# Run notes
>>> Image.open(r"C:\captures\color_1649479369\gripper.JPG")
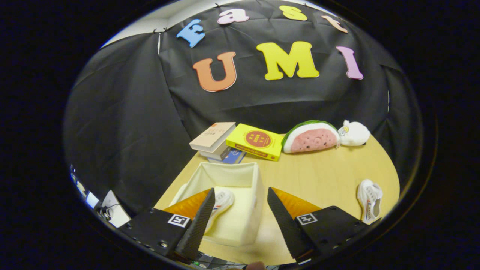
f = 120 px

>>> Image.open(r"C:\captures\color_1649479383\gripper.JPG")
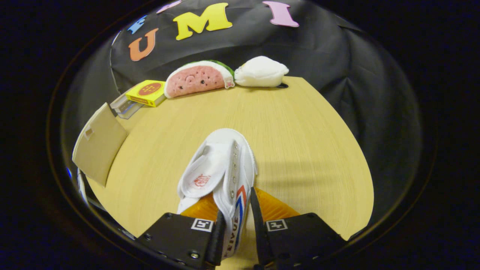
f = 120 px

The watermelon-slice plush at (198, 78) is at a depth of 36.8 cm.
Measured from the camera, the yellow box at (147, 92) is 40.5 cm away.
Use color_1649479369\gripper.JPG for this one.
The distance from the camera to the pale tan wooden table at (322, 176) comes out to 37.1 cm.
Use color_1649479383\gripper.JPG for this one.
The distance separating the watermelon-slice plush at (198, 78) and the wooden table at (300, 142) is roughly 40.5 cm.
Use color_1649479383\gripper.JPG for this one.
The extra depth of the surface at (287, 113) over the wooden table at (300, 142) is 6.8 cm.
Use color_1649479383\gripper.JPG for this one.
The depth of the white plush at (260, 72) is 33.7 cm.
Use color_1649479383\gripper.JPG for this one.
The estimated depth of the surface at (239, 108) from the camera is 30.9 cm.
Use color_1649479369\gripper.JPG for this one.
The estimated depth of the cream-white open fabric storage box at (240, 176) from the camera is 36.3 cm.
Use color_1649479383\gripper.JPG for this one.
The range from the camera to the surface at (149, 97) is 38.4 cm.
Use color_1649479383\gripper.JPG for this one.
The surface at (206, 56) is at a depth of 51.0 cm.
